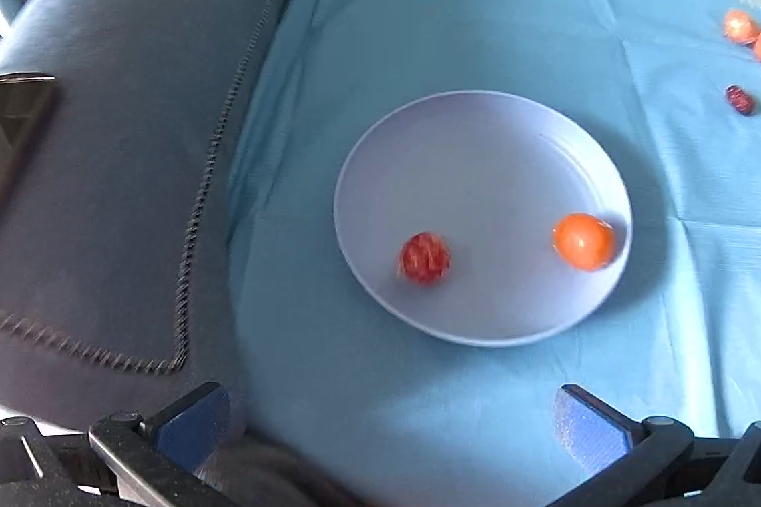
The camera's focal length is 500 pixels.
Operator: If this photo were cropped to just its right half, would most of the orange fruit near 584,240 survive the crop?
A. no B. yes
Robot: B
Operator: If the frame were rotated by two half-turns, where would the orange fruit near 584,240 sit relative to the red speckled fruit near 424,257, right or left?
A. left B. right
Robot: B
